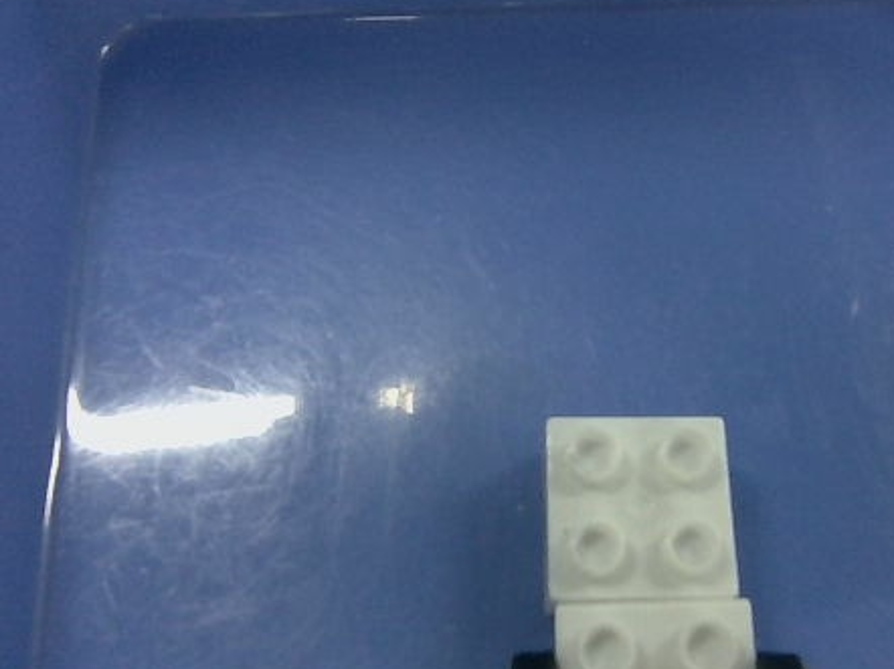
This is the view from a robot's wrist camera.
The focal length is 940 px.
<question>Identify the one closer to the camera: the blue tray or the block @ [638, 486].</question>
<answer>The block</answer>
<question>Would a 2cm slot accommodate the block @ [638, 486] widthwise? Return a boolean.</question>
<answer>False</answer>
